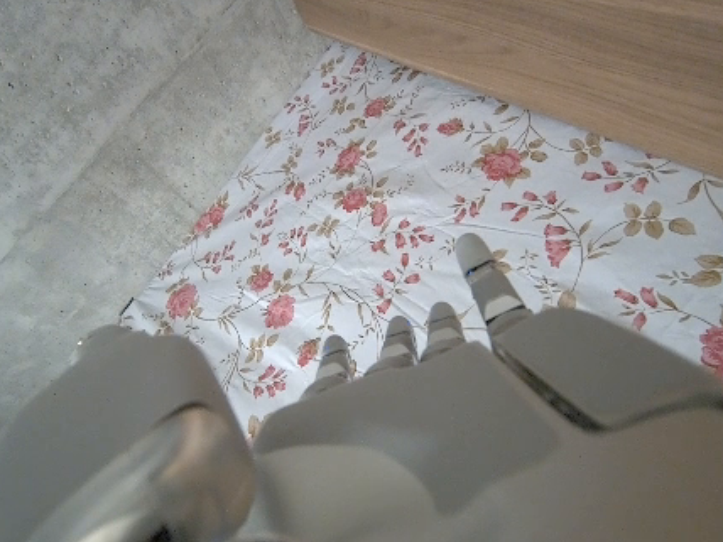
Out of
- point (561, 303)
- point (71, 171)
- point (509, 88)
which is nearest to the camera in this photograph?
point (561, 303)

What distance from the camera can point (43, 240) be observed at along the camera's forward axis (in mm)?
787

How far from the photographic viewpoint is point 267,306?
664mm

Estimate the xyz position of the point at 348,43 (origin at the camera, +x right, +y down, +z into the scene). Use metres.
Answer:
(-0.034, -0.473, 0.860)

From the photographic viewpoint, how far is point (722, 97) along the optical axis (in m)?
0.417

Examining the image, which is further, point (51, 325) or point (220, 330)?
point (51, 325)

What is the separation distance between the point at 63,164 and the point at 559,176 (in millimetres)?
937

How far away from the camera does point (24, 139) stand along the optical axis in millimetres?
685

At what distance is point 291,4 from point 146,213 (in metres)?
0.596

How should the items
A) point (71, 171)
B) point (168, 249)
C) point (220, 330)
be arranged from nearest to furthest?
1. point (220, 330)
2. point (71, 171)
3. point (168, 249)

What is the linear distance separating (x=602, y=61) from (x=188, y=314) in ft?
2.475

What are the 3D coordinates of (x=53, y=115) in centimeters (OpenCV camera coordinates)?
(-62.2, -28.8, 69.9)

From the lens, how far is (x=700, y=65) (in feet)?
1.338

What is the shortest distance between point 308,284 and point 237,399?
21.1cm

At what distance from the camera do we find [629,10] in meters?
0.416

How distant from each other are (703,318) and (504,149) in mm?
315

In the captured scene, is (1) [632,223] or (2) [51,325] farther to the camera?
(2) [51,325]

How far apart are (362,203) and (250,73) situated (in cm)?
49.9

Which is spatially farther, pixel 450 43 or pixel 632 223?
pixel 450 43

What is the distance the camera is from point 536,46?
52.2 centimetres

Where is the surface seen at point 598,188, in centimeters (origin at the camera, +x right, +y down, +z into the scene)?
(30.3, -9.8, 52.8)

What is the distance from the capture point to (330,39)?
980 mm

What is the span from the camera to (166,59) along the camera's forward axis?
79.0 centimetres
